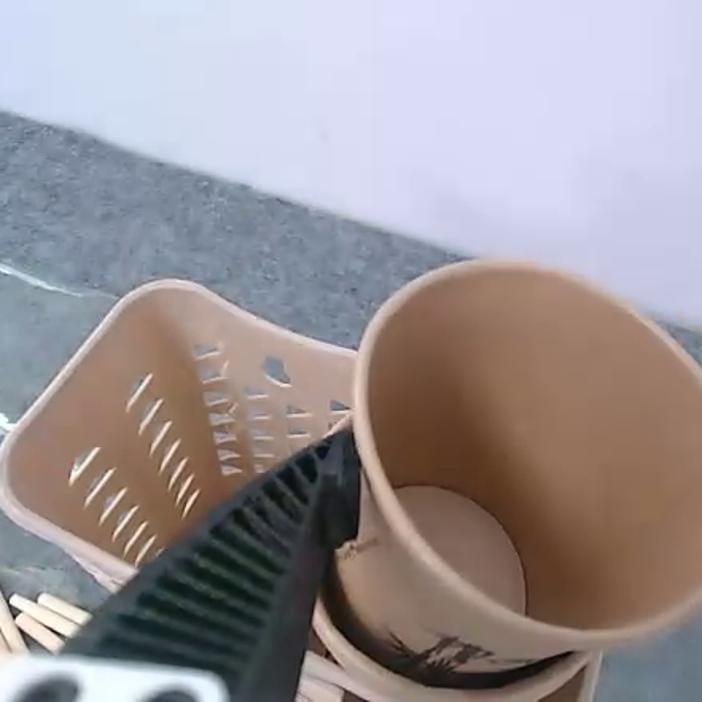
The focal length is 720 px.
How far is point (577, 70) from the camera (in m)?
0.31
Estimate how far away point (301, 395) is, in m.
0.23
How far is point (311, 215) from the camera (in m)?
0.43
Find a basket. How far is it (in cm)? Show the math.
Location: (75, 462)
Edges: (11, 519), (278, 326)
Size in the image = √((278 - 11)² + (519 - 326)²) = 329 px
True size ≈ 8.3 cm
Depth = focal length × true size / size in the image = 720 × 8.3 / 329 = 18.2 cm
